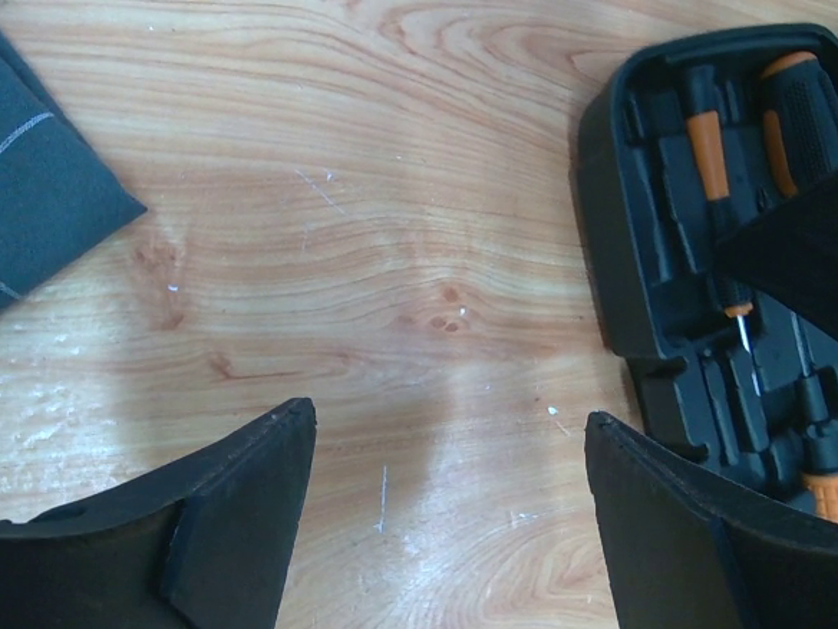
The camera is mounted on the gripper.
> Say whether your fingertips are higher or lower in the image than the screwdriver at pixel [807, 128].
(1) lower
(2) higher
(1)
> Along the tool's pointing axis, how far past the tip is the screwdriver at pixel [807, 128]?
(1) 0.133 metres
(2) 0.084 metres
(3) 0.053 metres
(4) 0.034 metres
(1)
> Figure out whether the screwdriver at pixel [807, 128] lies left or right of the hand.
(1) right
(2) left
(1)
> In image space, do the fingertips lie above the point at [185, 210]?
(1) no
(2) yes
(1)
